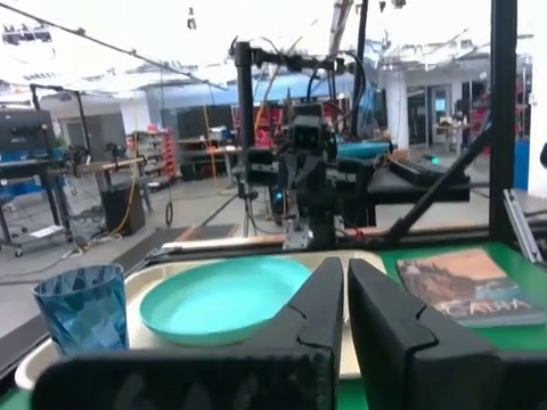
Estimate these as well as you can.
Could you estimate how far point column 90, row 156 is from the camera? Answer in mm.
I'd estimate 5445 mm.
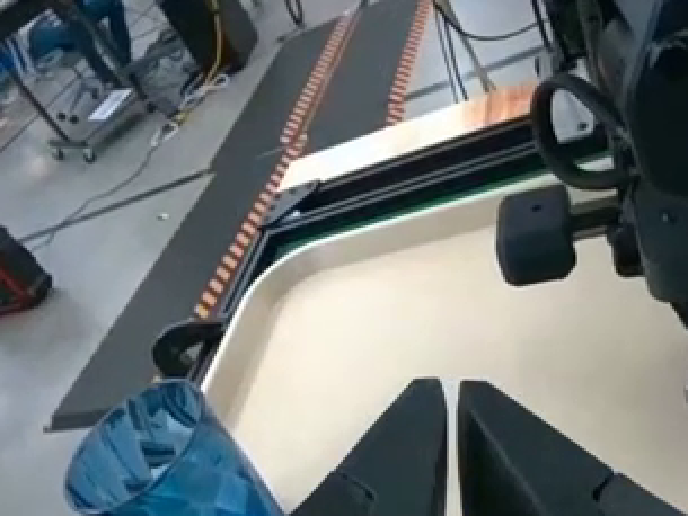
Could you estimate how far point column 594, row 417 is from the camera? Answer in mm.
I'd estimate 404 mm.
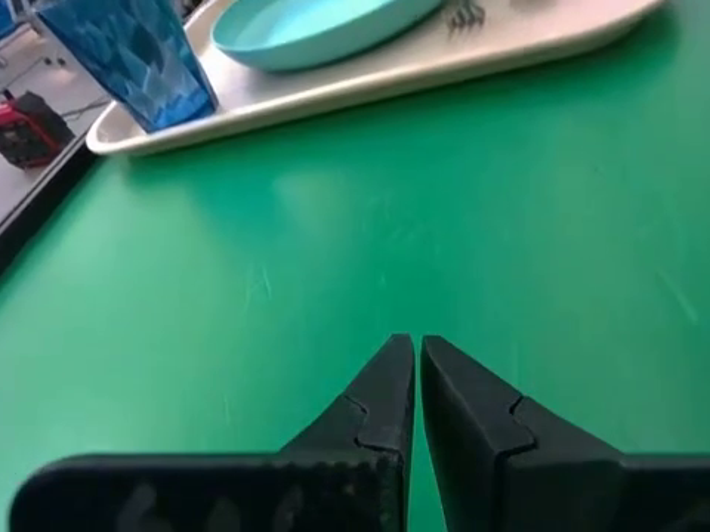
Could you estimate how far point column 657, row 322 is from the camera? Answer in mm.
I'd estimate 159 mm.
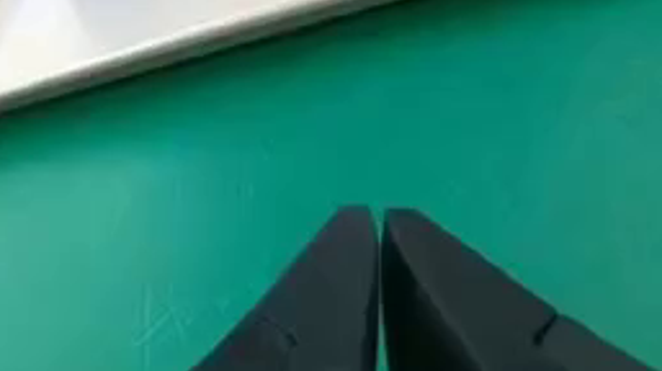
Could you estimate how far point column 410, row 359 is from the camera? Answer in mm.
I'd estimate 91 mm.
